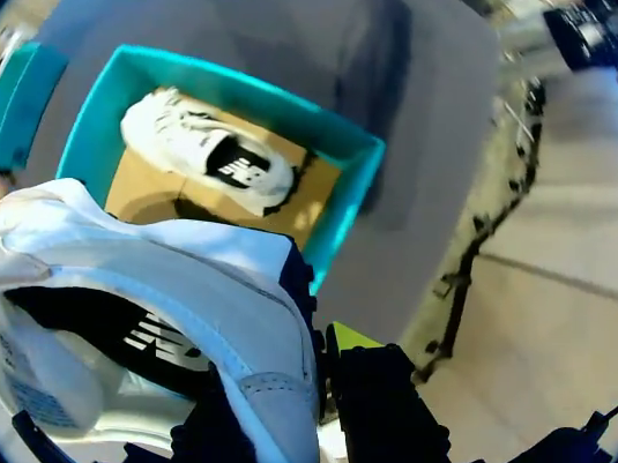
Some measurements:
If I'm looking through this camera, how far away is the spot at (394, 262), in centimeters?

~38.9 cm

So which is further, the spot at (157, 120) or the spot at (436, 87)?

the spot at (436, 87)

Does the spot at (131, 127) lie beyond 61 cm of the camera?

no

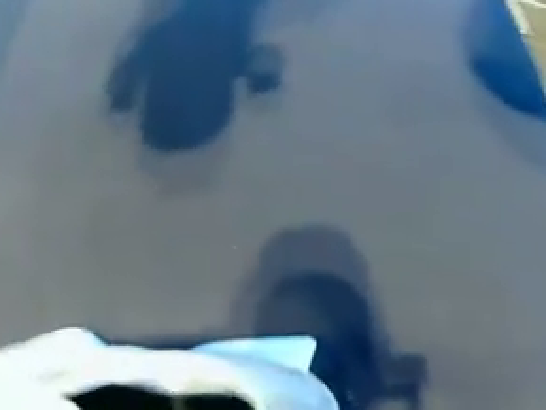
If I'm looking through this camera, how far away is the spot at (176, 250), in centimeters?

~25.3 cm

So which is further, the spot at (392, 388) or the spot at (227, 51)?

the spot at (227, 51)

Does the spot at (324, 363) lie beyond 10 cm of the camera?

yes

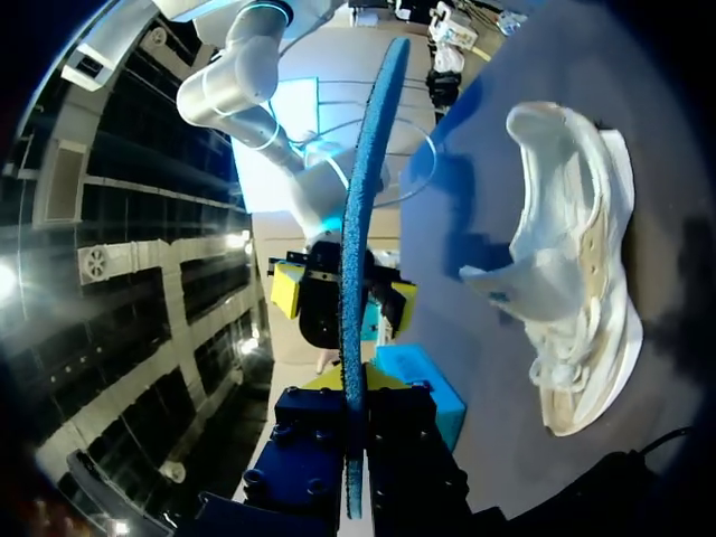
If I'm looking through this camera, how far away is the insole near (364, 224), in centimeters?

~6.9 cm

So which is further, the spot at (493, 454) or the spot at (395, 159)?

the spot at (395, 159)

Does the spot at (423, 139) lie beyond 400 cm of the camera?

no

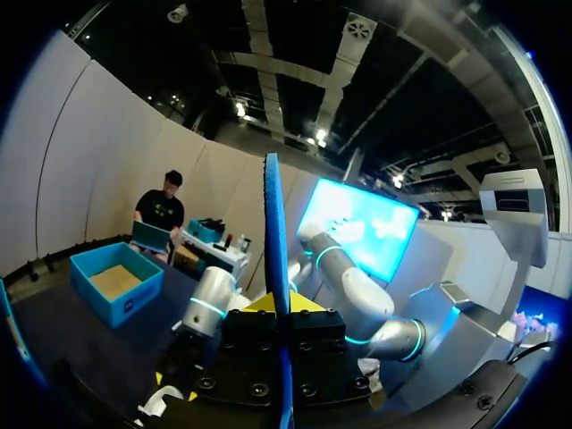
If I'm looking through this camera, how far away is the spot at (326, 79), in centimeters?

~316.8 cm

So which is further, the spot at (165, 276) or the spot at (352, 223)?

the spot at (352, 223)

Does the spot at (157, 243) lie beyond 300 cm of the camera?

no

